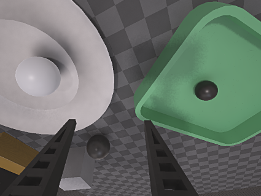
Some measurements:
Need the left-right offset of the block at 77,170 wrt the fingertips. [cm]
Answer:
6.9 to the left
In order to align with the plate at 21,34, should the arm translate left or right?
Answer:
left
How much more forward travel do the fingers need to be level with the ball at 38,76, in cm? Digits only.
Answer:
4.4
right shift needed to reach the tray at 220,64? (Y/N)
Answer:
Y.
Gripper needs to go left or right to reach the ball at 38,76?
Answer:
left
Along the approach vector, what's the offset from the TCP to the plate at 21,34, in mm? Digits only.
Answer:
81
